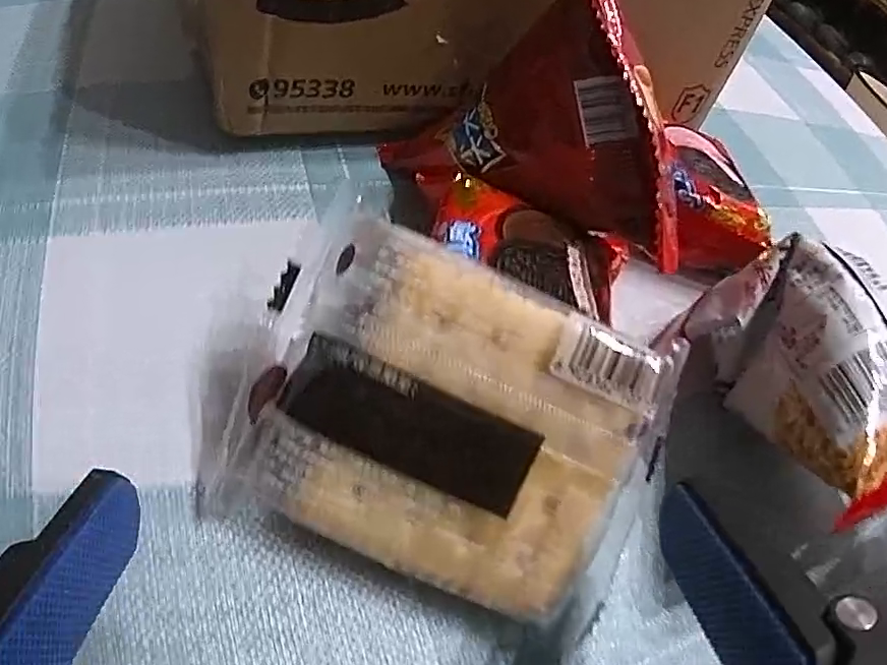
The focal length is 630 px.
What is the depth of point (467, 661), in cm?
11.7
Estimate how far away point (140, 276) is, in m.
0.159
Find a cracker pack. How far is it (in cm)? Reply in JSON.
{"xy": [447, 432], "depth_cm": 11.8}
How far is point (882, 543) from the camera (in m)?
0.147
